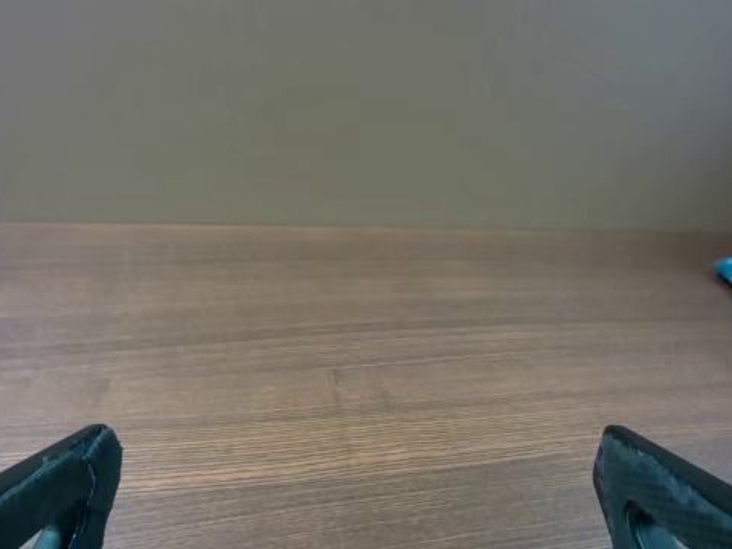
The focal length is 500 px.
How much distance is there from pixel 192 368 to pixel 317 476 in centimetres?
13.4

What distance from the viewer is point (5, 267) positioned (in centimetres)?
45.9

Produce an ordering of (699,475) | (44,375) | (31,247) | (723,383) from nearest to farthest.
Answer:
(699,475), (44,375), (723,383), (31,247)

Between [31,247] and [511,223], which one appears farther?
[511,223]

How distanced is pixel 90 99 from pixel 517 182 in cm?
51.5

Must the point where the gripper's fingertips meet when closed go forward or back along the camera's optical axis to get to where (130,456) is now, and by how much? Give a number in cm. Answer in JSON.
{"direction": "forward", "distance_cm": 19.9}

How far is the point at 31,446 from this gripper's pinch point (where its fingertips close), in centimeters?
28.9

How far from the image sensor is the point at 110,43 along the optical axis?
48.2 centimetres

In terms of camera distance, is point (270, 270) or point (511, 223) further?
point (511, 223)

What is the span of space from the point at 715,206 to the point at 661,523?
0.853 m

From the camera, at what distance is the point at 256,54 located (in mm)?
515

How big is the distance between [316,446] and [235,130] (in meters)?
0.374

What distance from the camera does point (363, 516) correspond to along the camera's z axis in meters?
0.279

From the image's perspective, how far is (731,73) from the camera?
646 mm

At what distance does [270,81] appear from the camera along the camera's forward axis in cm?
53.2

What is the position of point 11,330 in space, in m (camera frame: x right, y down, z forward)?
(-0.278, 0.044, 0.382)

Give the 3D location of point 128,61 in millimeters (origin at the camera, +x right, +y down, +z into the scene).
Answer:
(-239, -214, 493)

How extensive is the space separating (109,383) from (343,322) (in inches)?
7.60

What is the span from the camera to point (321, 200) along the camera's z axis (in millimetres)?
614

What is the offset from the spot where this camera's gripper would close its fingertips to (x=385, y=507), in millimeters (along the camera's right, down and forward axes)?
(13, 101, 190)

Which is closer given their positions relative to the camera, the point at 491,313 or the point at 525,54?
the point at 491,313

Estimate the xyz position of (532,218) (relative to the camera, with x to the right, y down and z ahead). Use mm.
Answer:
(235, -78, 699)

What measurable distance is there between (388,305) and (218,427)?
0.688 feet

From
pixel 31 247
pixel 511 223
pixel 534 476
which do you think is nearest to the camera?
pixel 534 476

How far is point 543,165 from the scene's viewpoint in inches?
25.95

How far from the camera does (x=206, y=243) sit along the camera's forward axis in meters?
0.551

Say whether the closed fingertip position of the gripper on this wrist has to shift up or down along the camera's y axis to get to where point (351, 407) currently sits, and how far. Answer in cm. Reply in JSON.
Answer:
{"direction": "down", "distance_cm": 6.1}
